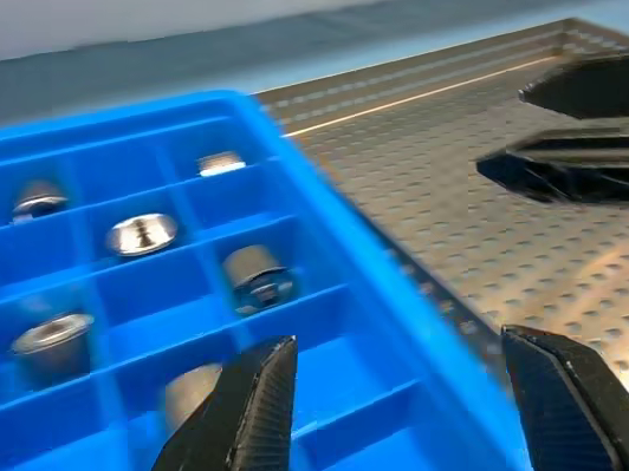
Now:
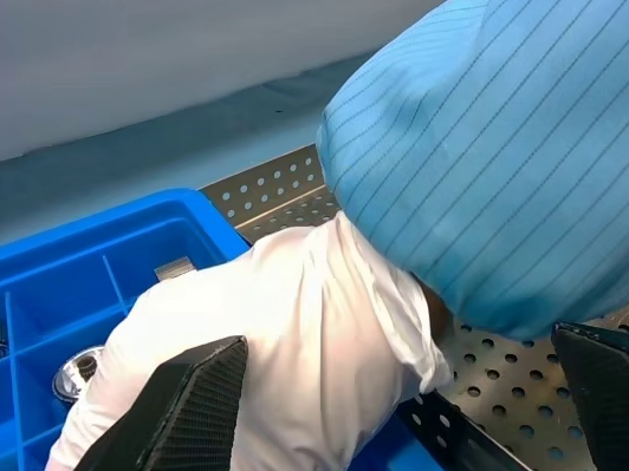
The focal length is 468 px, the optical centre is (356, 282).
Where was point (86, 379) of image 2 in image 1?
[137, 238]
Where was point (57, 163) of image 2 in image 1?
[103, 59]
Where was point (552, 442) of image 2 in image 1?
hidden
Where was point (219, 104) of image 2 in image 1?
[262, 27]
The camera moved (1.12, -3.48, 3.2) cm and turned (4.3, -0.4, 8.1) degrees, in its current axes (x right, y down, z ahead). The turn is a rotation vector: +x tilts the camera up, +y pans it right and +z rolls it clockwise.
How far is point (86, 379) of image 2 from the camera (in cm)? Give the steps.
Match in image 1: (137, 238)
Lens distortion: small
With the camera's turn undone = (137, 238) rotated by (-4.3, 0.4, -8.1) degrees = (140, 304)
Parallax in y = 304 - 379 = -75 px
Pixels from centre = 304 - 282 = 22 px
Depth = (focal length * move down - pixels from centre * move ahead) / parallax = (468 * (-3.48) - 22 * 3.2) / (-75) = (-1628.64 - 70.4) / (-75) = -1699.04 / (-75) = 22.7 cm
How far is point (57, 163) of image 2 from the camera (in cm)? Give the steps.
Match in image 1: (103, 59)
Lens distortion: small
With the camera's turn undone = (103, 59) rotated by (-4.3, 0.4, -8.1) degrees = (89, 137)
Parallax in x = 89 - 57 = 32 px
Pixels from centre = 89 - 356 = -267 px
Depth = (focal length * move right - pixels from centre * move ahead) / parallax = (468 * 1.12 - (-267) * 3.2) / 32 = (524.16 - (-854.4)) / 32 = 1378.56 / 32 = 43.1 cm
